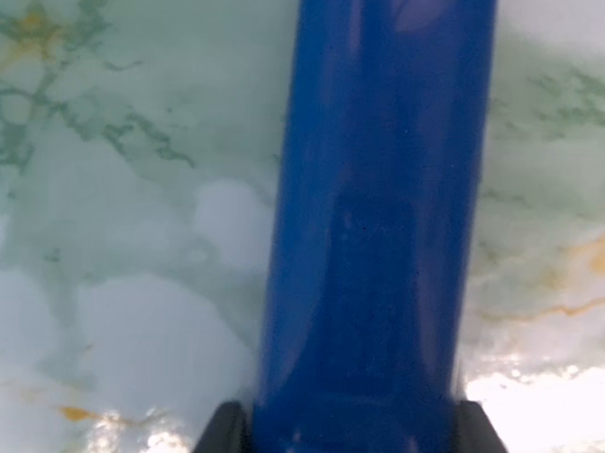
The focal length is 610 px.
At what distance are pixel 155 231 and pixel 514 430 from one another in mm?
65

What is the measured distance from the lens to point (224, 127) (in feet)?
0.290

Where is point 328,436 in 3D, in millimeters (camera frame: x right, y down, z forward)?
(4, 24, 84)

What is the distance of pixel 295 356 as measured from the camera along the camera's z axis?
0.274 feet

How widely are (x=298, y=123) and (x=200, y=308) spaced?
3.4cm

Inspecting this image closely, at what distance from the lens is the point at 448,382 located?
86 mm

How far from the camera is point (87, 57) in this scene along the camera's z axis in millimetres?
85

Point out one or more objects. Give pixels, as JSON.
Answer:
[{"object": "blue art knife", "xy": [388, 72]}]

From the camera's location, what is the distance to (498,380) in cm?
10.2

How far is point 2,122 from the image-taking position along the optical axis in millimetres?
89

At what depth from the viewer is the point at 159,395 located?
10.4cm

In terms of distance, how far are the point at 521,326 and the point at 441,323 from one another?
0.075 ft

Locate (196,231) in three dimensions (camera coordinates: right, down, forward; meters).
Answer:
(-0.016, 0.000, 0.094)

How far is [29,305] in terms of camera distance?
3.88 inches

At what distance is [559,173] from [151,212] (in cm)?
6.1
